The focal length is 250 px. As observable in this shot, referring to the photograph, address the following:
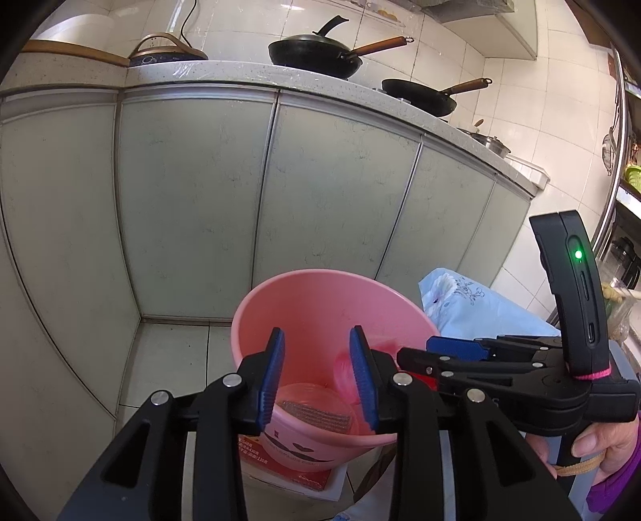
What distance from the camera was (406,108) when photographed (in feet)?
1.606

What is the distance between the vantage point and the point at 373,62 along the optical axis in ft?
2.719

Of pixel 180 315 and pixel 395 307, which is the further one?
pixel 180 315

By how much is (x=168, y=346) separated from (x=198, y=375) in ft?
0.477

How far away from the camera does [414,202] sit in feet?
2.217

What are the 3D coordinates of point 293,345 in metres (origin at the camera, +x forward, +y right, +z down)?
(0.345, -0.036, 0.106)

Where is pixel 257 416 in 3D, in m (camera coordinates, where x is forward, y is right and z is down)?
(0.067, -0.019, 0.045)

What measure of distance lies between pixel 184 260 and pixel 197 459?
0.647 m

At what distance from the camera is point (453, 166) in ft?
2.068

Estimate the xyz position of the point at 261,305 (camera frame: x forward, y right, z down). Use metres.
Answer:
(0.262, -0.063, 0.036)

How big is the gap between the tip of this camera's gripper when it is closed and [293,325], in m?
0.204

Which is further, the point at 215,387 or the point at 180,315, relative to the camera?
the point at 180,315

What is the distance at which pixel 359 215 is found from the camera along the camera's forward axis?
0.658 m

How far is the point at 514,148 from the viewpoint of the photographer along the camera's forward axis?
851 millimetres

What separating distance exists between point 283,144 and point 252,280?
1.242 ft

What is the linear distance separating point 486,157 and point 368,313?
28.37 inches

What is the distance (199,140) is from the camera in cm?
44.0

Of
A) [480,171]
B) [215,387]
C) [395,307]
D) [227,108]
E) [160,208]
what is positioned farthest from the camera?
[480,171]

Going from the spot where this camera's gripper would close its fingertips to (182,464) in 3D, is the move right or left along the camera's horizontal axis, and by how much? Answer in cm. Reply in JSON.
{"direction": "left", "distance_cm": 4.5}

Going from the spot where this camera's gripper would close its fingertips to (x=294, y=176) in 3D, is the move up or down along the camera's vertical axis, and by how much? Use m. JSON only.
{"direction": "up", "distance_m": 0.261}

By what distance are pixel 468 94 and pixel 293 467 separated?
1770mm

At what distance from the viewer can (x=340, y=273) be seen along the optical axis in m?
0.320

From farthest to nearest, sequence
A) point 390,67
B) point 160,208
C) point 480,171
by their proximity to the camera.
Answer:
point 390,67, point 480,171, point 160,208

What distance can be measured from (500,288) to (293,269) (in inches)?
41.78

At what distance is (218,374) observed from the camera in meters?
0.625

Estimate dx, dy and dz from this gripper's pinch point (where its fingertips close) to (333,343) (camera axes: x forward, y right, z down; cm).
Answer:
(23.5, 2.2, 7.4)
